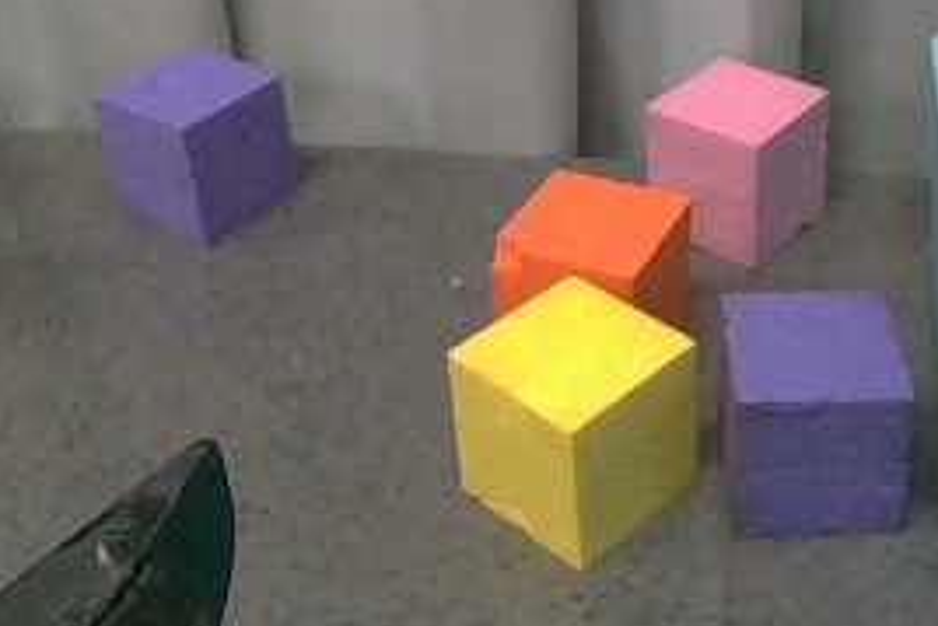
Question: How wide is the yellow cube from the gripper's point of view?
a: 0.092 metres b: 0.263 metres c: 0.130 metres d: 0.185 metres
Answer: a: 0.092 metres

Question: Estimate the camera's range to the yellow cube.
a: 0.215 metres b: 0.105 metres c: 0.443 metres
Answer: c: 0.443 metres

